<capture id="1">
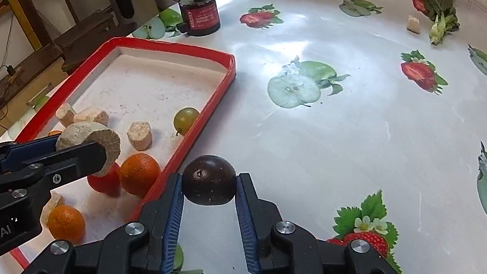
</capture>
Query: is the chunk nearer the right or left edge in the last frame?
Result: left
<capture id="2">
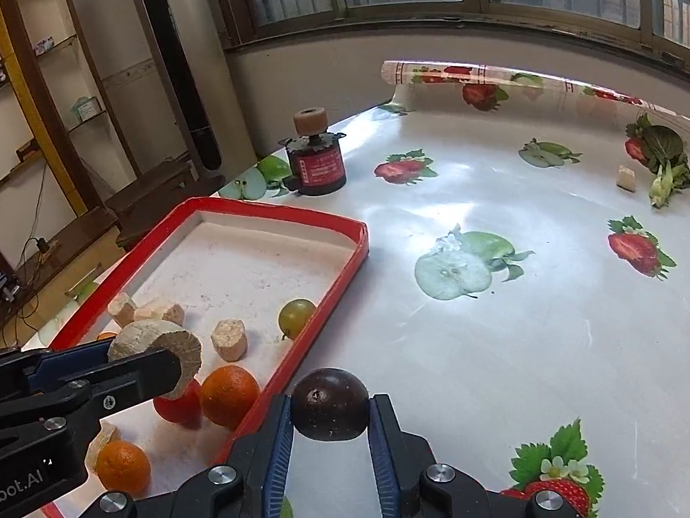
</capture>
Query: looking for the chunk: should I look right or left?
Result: left
